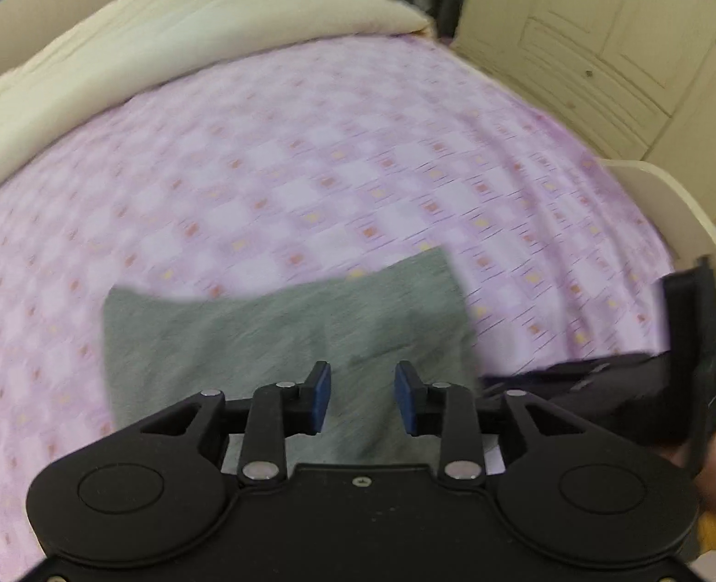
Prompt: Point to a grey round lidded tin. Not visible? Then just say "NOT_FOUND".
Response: NOT_FOUND

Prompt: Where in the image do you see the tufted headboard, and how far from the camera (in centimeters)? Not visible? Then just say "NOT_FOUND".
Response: NOT_FOUND

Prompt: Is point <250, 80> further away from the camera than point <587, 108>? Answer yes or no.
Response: No.

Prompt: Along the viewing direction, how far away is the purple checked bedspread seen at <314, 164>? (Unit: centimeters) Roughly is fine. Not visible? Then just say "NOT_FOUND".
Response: 38 centimeters.

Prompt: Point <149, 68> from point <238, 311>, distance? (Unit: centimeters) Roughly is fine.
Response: 59 centimeters.

